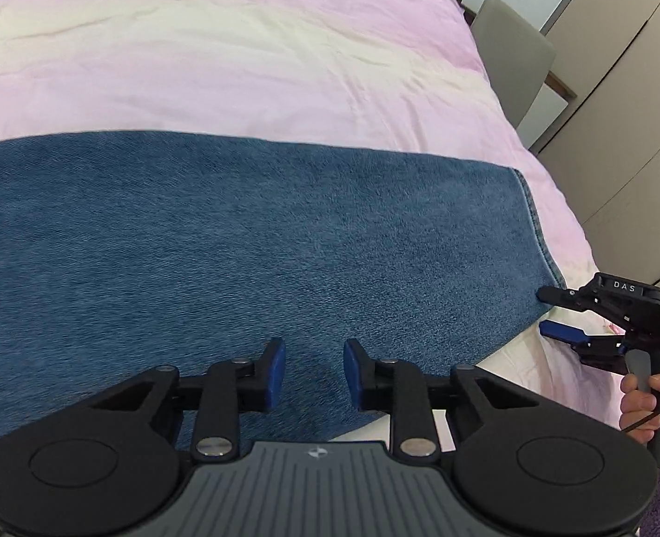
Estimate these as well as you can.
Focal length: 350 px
### Camera-to-pink-and-cream floral cover located at (223, 59) range?
0.346m

### depth of the spot at (419, 11)
0.679m

### From the camera, how far is the spot at (527, 98)?
1.064m

### How far do you reckon the spot at (429, 39) is from the pink-and-cream floral cover located at (223, 59)?
0.563m

